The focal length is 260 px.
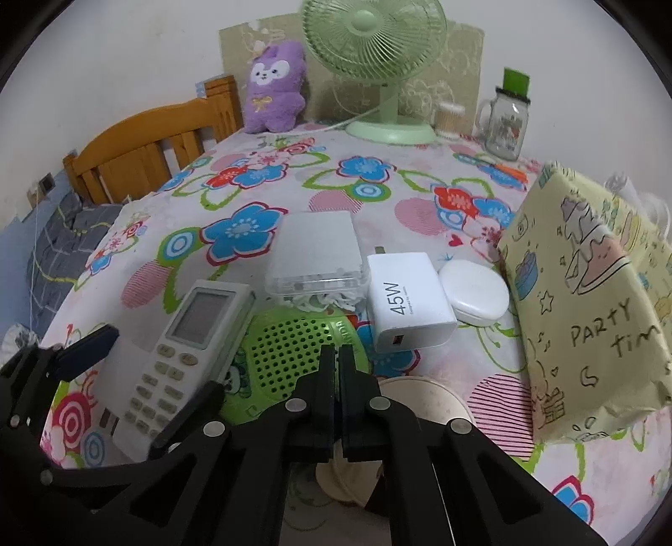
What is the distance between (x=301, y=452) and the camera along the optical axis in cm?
6.3

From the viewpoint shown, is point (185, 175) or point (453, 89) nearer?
point (185, 175)

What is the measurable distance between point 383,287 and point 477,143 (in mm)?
497

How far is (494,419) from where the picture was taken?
0.110m

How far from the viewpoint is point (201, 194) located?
285mm

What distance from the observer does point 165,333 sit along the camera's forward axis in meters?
0.124

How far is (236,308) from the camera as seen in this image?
0.457 feet

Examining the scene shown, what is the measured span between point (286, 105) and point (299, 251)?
1.395 feet

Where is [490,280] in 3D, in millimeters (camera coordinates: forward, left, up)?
(153, -106, 5)

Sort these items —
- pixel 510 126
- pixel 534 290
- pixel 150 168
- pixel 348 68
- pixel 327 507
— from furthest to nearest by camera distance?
pixel 150 168
pixel 510 126
pixel 348 68
pixel 534 290
pixel 327 507

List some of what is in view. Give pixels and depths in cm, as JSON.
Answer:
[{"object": "green perforated case", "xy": [294, 357], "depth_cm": 13.6}]

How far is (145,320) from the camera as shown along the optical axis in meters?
0.162

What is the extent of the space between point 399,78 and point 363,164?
0.536 feet

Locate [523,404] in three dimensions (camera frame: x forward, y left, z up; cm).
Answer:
(11.4, -11.4, -7.1)

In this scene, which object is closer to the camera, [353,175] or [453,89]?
[353,175]

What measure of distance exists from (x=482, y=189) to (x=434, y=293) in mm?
233

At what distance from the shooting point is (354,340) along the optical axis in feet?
0.465

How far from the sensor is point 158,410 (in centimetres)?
9.3
